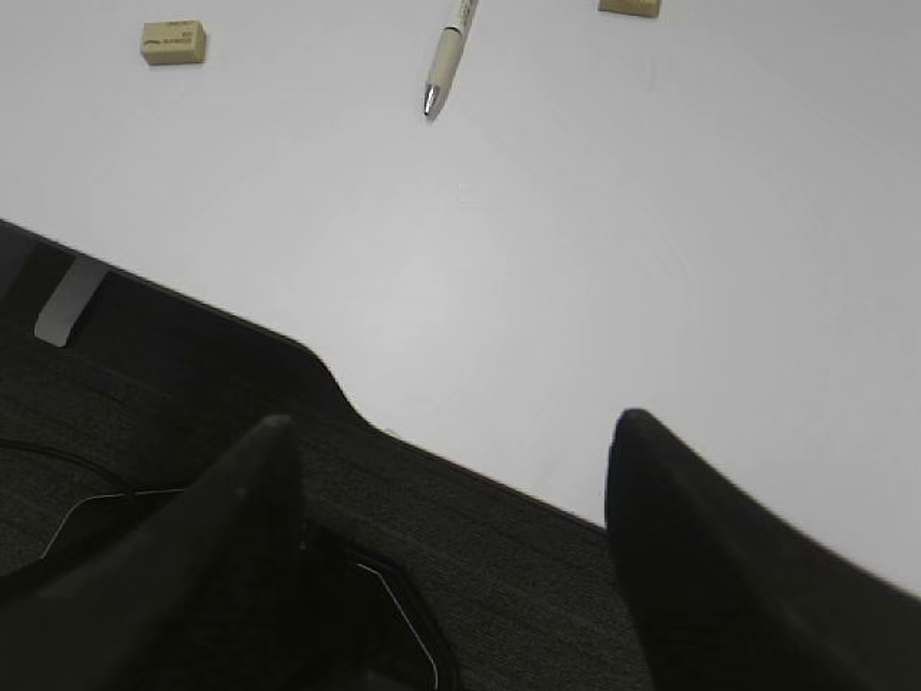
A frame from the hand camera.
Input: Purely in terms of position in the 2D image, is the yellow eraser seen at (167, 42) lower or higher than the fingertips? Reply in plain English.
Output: The yellow eraser seen at (167, 42) is higher in the 2D image.
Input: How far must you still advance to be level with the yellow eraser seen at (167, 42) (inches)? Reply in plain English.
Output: Looks like 12.9 inches.
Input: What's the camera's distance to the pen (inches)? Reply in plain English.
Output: 15.3 inches or so.
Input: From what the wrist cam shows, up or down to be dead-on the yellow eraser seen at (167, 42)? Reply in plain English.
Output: Move the hand up.
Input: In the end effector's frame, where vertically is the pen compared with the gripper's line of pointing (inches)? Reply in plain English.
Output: About 2.0 inches up.
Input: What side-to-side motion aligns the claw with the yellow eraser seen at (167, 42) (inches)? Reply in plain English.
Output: Roughly 6.1 inches left for the yellow eraser seen at (167, 42).
